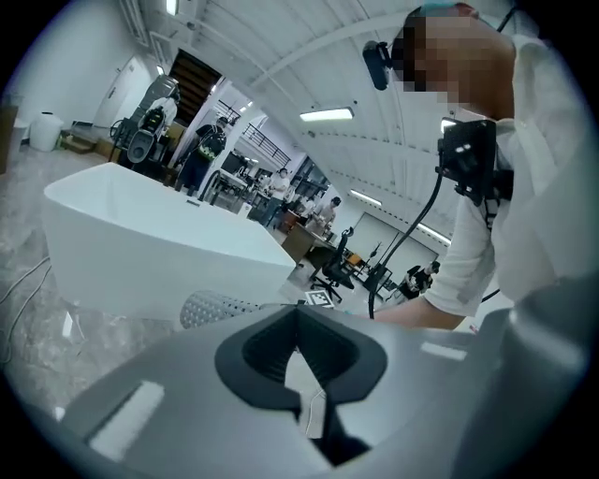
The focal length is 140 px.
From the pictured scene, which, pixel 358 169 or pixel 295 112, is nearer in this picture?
pixel 295 112

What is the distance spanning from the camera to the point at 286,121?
3.072m

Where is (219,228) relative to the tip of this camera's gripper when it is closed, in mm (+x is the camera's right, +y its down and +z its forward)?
(-498, -110, 712)

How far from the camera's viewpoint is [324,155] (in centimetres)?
400.7

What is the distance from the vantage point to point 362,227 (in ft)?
15.215

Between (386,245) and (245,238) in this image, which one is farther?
(386,245)

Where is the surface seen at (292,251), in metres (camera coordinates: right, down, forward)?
(-0.077, 0.207, 2.139)

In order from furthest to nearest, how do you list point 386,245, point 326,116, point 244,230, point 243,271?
point 386,245, point 326,116, point 244,230, point 243,271

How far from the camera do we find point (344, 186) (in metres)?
4.604

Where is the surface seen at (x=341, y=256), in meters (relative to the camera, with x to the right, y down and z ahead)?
(0.693, 0.305, 2.175)

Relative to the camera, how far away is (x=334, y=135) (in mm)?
2805

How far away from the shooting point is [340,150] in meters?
3.214

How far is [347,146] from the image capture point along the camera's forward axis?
264.0 centimetres

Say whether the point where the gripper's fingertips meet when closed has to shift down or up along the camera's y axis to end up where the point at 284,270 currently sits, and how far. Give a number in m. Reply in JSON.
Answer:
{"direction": "down", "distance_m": 0.181}

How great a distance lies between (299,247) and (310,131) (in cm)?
254.0

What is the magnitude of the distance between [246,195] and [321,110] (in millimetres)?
2949

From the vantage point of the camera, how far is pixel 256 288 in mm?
889

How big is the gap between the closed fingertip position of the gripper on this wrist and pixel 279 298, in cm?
153.1

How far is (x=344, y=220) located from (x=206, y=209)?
4.635 meters

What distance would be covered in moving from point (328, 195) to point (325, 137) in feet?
7.208

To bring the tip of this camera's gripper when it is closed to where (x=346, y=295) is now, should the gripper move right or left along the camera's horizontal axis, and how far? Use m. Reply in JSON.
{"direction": "right", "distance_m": 1.074}

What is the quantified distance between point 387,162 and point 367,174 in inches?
40.35

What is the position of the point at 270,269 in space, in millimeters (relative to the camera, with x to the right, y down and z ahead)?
(-174, 205, 872)

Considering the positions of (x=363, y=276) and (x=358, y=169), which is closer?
(x=358, y=169)

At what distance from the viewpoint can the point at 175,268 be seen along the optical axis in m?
0.497

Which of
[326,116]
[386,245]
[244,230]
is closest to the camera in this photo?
[244,230]

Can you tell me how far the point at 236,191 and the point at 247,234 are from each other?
10.443ft
